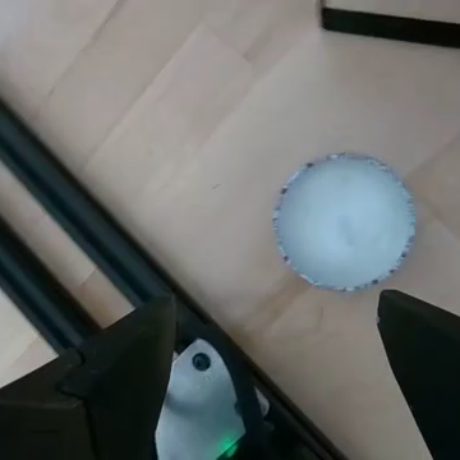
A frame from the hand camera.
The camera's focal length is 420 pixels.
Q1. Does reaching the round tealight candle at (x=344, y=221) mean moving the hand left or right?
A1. Right, I think.

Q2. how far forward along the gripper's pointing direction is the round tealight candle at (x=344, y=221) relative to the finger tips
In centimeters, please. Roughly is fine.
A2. Roughly 7 centimeters.

